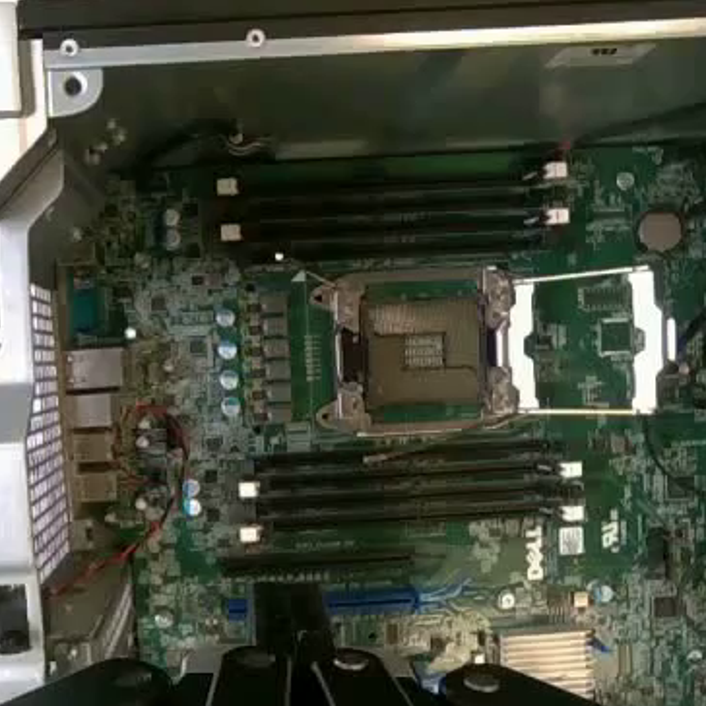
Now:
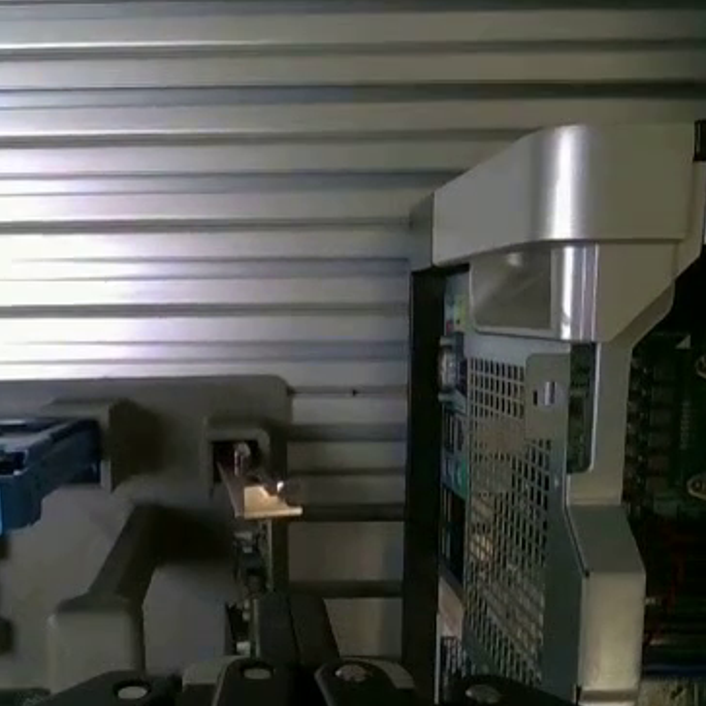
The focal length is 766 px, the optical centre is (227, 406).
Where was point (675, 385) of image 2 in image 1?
[289, 316]
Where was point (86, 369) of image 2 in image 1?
out of view
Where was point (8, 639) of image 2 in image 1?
out of view
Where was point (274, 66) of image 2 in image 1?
out of view
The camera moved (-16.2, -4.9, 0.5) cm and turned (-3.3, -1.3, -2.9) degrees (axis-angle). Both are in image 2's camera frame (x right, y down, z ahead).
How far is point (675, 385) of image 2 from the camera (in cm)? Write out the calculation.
Match in image 1: (289, 316)
Lens distortion: small
Corrected for the turn = (289, 316) rotated by (3.3, 1.3, 2.9) degrees = (313, 274)
Disparity in x = 313 - 675 = -362 px
Pixels from centre = 313 - 227 = 86 px
Depth = (focal length · move right - pixels from centre · move ahead) / disparity = (766 · (-16.2) - 86 · 0.5) / (-362) = (-12409.2 - 43) / (-362) = -12452.2 / (-362) = 34.4 cm
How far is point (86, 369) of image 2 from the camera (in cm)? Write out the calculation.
Match in image 1: out of view, so can't triangulate
Depth by eye ≈ 37.1 cm
